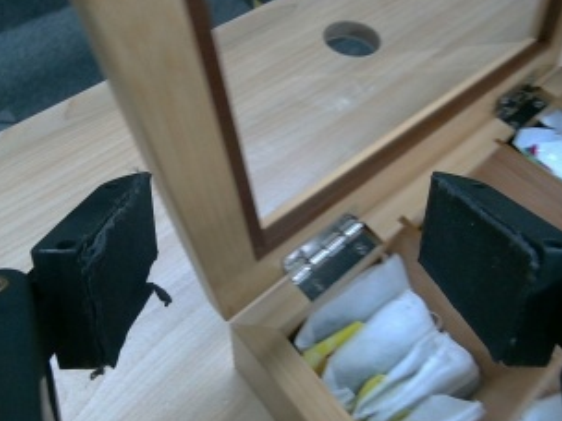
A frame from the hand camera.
Operator: Of the point at (x=95, y=294) and the point at (x=256, y=87), which sits deeper in the scene?
Robot: the point at (x=256, y=87)
Operator: Of the point at (x=487, y=82) and the point at (x=516, y=360), which sits deeper in the scene?
Robot: the point at (x=487, y=82)
Operator: Of the point at (x=169, y=205) and the point at (x=339, y=220), which sits deeper in the scene?
Robot: the point at (x=339, y=220)
Operator: Compute the norm of the vector from the point at (x=487, y=82) to the point at (x=390, y=10). I need it in centimeters. Round it.
Robot: about 22 centimetres
Operator: How distant is the point at (x=339, y=220) from the point at (x=516, y=360) (centimeters)? Round it.
Robot: about 9 centimetres
Operator: In this picture, how far from the camera is the point at (x=390, y=10) (centimeters)? Round it.
Robot: about 38 centimetres
Operator: Can you estimate how far the point at (x=256, y=87) is from the point at (x=169, y=205) (centimeters)? Round it.
Robot: about 22 centimetres
